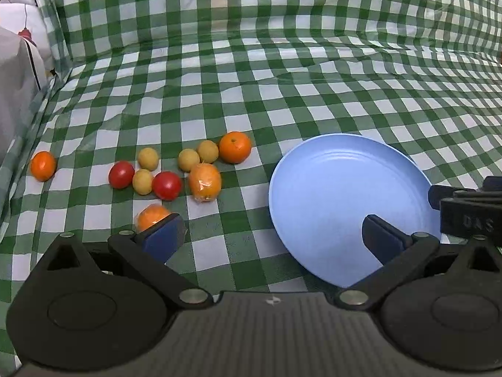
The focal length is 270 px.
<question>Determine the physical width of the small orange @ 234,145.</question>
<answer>3.9 centimeters, roughly.</answer>
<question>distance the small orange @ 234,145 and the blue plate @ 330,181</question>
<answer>It comes to 11.9 centimeters.</answer>
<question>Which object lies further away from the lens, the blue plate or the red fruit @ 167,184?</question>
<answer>Farther: the blue plate</answer>
